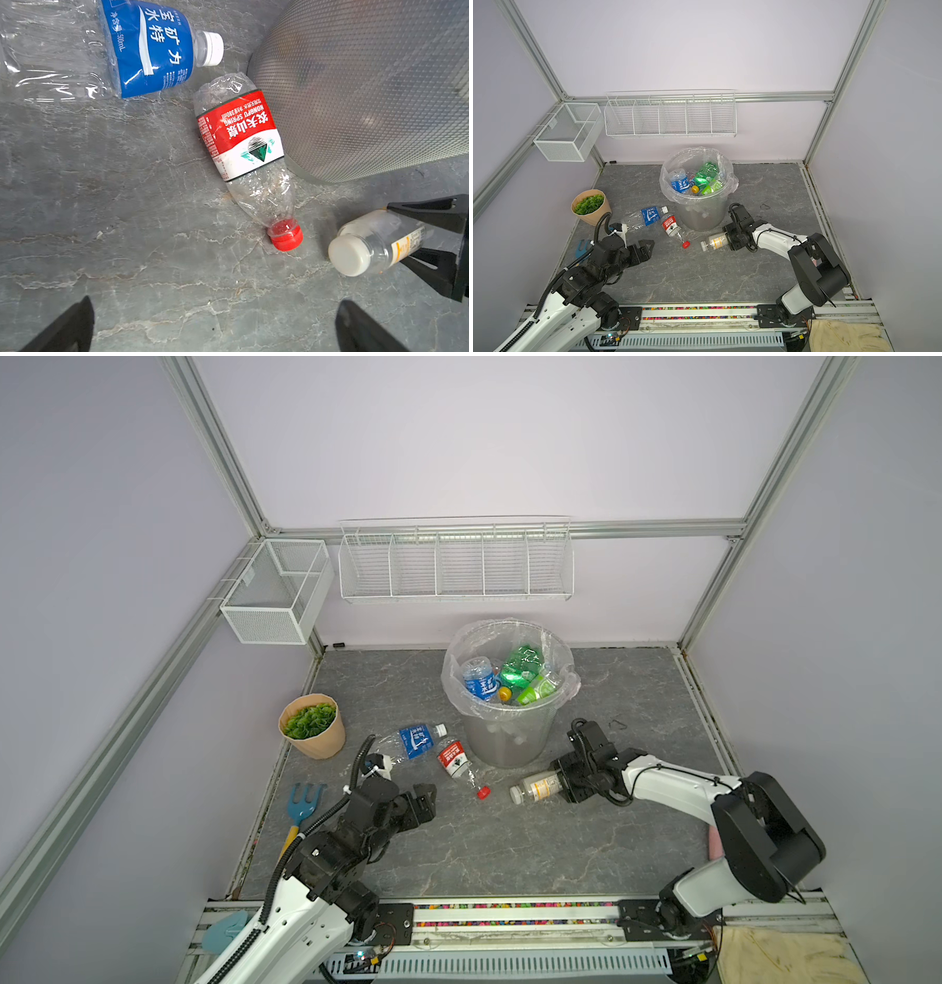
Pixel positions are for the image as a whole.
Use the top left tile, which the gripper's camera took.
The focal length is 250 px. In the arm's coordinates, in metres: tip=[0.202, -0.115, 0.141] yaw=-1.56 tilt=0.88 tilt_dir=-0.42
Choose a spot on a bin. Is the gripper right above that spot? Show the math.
Bin: at (407, 69)
Spot straight below the gripper: (131, 289)
Gap right in the image ≈ 0.142 m
Gap up in the image ≈ 0.135 m
Image right, in the arm's axes = (cos(yaw), sin(yaw)) = (cos(-1.56), sin(-1.56)) = (0.011, -1.000)
Image up, in the arm's axes = (-sin(yaw), cos(yaw)) = (1.000, 0.011)
Move = gap right · image right + gap up · image up = 0.142 · (0.011, -1.000) + 0.135 · (1.000, 0.011) = (0.137, -0.141) m
New position = tip + move = (0.202, -0.115) + (0.137, -0.141) = (0.339, -0.256) m
Length of the move = √(0.137² + (-0.141)²) = 0.197 m
Lined up (within 0.02 m)? 0.197 ≥ 0.02, so no
